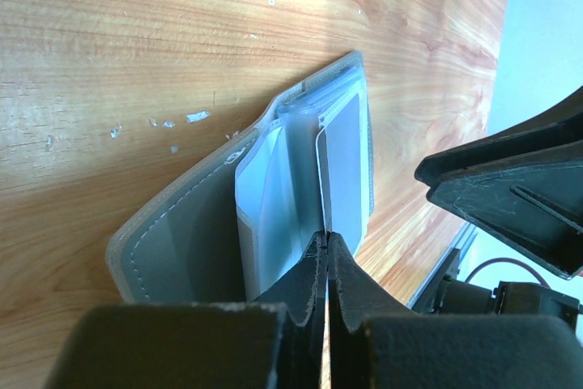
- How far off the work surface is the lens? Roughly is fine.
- 10 cm.
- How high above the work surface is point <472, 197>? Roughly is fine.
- 7 cm.
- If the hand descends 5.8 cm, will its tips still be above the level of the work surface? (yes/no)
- No.
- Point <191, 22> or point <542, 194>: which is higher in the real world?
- Point <542, 194>.
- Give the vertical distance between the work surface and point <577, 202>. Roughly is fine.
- 11 cm.
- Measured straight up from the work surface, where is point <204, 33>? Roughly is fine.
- 0 cm.
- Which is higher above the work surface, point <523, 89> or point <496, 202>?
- Point <496, 202>.
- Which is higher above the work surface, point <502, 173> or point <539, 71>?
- Point <502, 173>.
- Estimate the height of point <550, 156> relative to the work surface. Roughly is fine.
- 10 cm.
